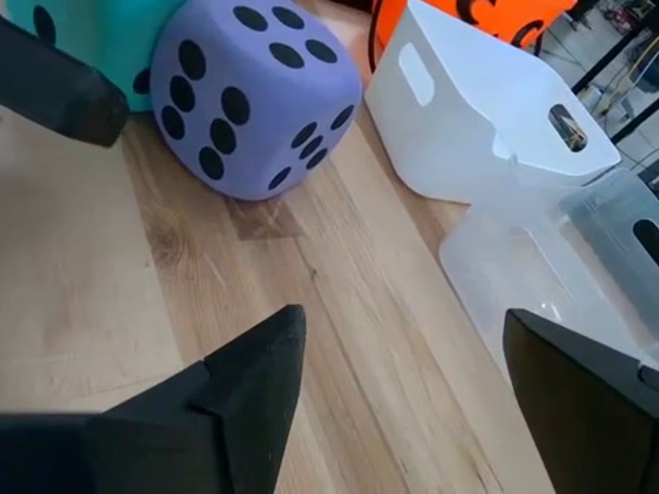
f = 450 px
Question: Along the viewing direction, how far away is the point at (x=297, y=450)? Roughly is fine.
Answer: 7 in

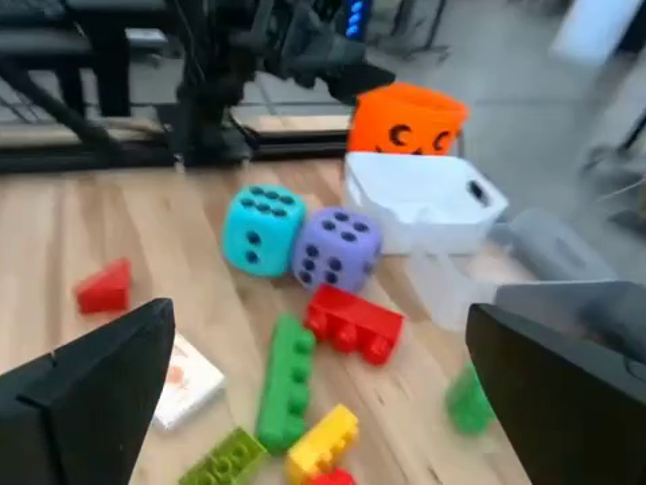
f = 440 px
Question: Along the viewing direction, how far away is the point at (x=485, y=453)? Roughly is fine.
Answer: 16 in

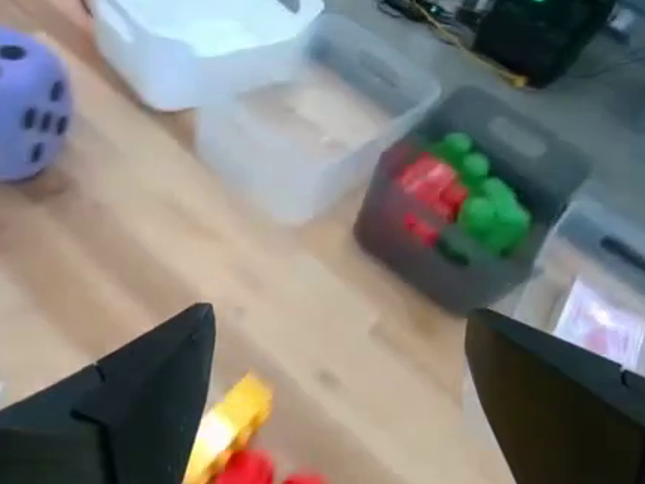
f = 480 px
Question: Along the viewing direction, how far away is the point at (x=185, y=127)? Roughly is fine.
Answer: 17 in

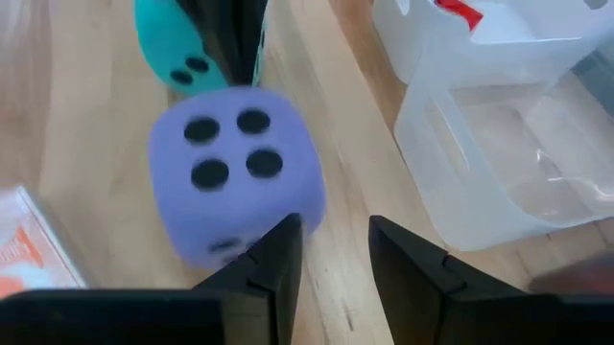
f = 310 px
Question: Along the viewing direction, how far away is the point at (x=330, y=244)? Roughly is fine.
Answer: 8 in

